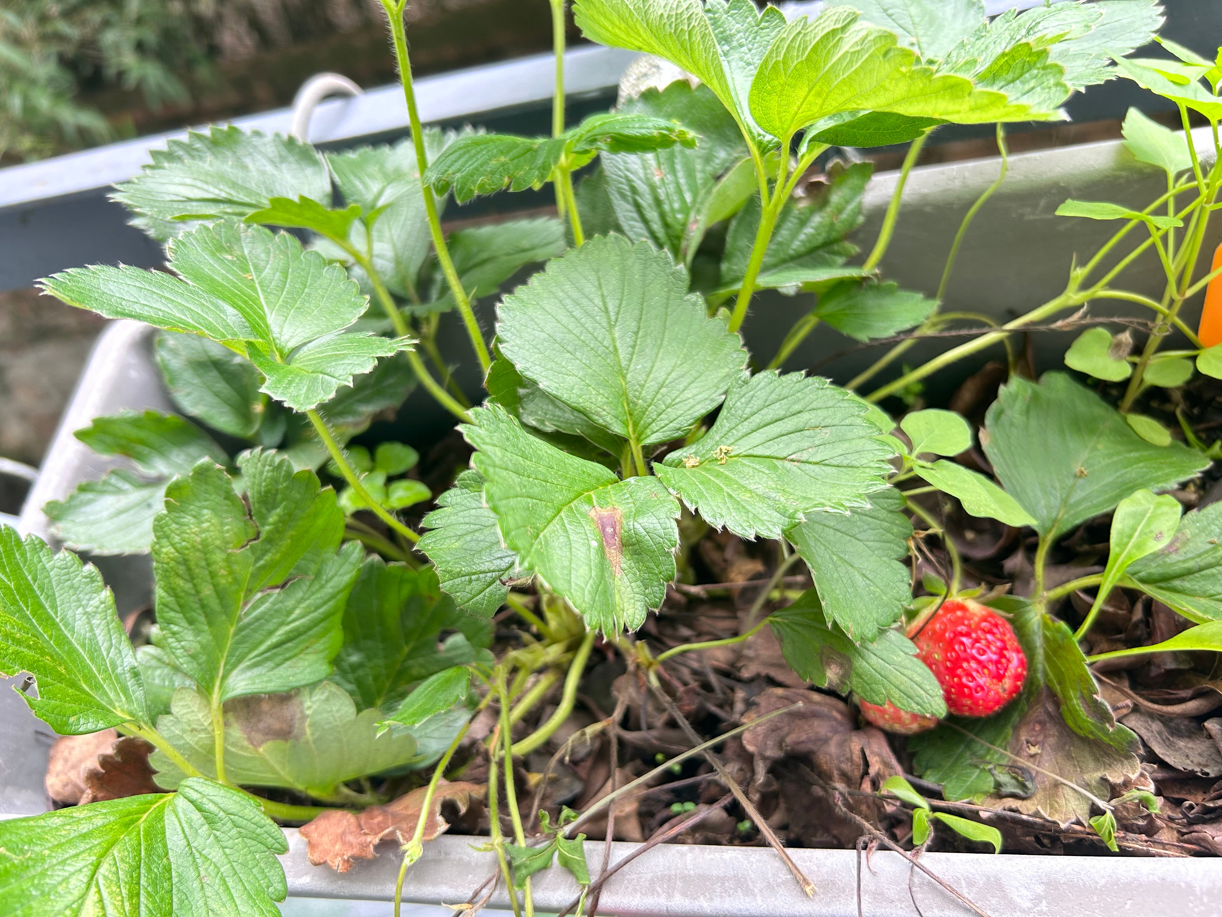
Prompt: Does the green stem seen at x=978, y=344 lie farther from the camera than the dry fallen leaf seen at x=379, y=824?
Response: yes

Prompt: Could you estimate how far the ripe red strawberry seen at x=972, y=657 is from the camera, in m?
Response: about 0.240 m

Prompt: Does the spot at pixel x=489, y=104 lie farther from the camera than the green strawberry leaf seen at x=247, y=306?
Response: yes

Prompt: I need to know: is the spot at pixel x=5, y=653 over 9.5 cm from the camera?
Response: yes

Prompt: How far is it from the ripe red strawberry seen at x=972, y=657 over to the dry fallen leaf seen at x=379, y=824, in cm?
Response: about 15.7 cm

